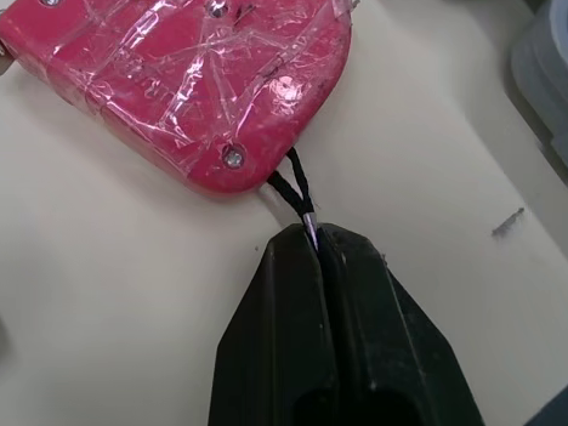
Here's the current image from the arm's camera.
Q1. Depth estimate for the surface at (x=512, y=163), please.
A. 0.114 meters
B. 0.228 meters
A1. A. 0.114 meters

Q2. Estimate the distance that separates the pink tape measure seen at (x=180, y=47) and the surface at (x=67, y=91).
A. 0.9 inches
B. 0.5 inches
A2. A. 0.9 inches

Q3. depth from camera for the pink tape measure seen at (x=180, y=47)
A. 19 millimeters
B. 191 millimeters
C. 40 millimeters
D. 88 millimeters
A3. D. 88 millimeters

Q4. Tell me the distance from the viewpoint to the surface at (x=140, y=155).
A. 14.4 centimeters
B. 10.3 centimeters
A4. B. 10.3 centimeters

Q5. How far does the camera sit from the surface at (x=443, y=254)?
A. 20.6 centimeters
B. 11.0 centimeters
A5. B. 11.0 centimeters

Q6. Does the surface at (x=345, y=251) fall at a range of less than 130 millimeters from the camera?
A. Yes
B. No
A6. A. Yes

